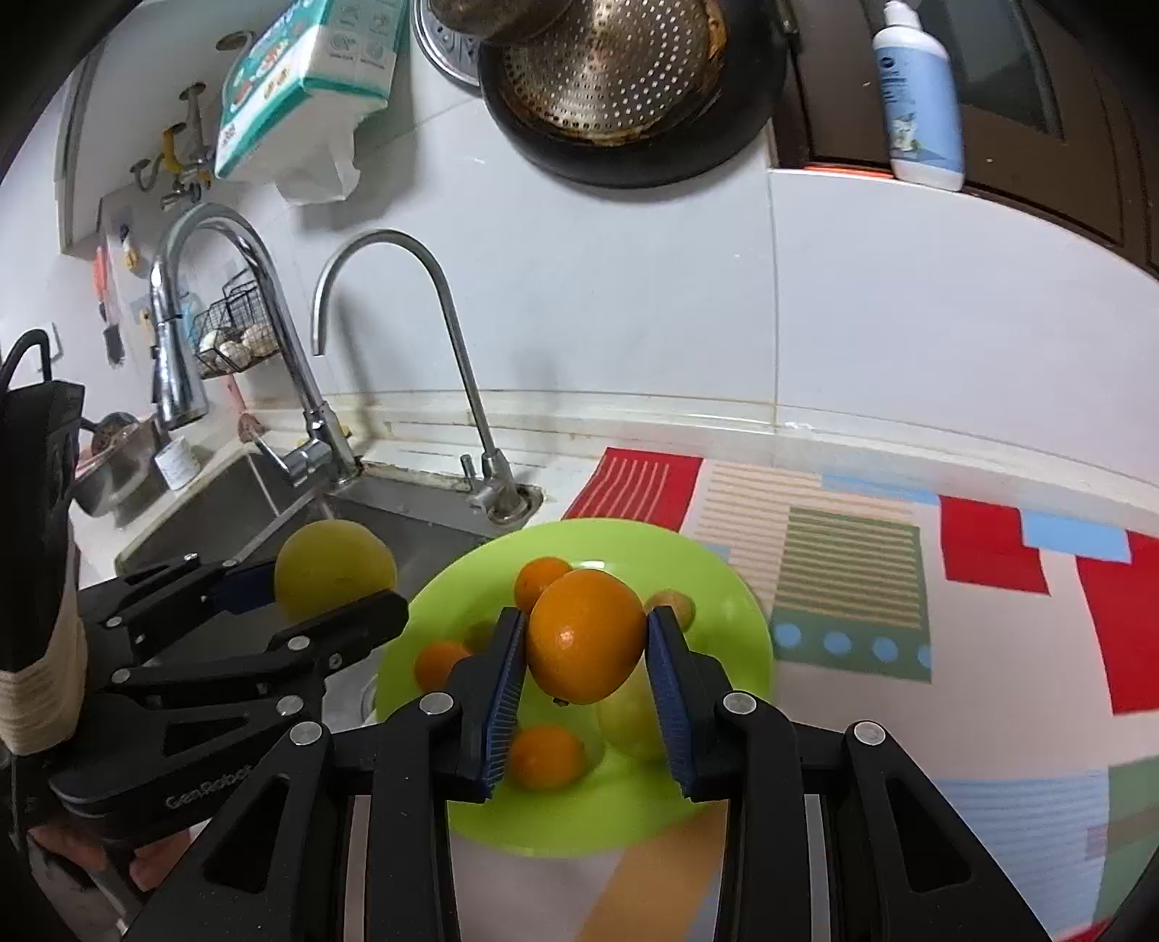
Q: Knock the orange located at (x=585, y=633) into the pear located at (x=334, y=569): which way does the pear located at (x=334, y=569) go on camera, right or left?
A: Left.
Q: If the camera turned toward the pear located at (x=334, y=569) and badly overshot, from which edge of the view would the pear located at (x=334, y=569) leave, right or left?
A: Right.
